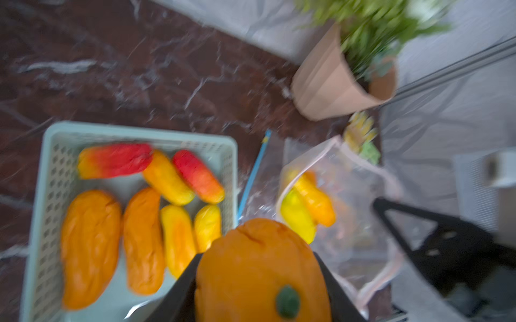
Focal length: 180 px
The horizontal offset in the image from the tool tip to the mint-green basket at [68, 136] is two hundred fifty-eight millimetres left.
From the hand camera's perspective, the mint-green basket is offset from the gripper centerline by three millimetres up.
